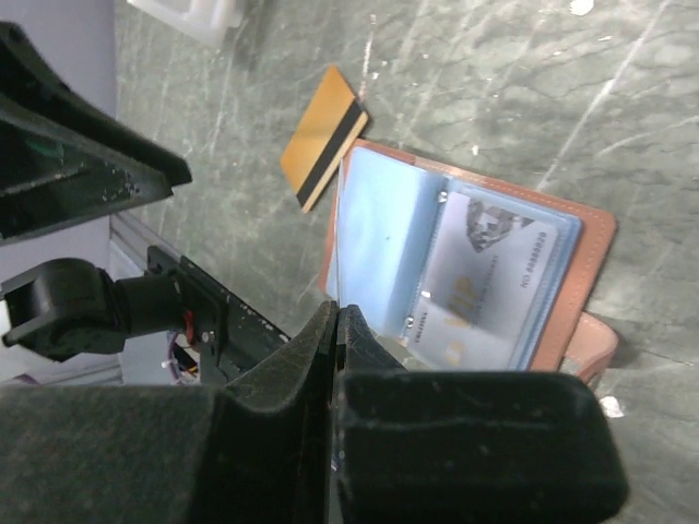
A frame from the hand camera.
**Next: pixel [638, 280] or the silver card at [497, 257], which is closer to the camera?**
Pixel [638, 280].

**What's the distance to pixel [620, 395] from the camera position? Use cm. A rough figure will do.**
17 cm.

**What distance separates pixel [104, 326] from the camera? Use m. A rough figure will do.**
0.38 m.

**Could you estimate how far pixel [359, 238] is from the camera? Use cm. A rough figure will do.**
25 cm.

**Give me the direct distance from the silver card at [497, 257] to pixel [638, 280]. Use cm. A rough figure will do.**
5 cm.

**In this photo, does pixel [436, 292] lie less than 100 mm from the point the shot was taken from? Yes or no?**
No.

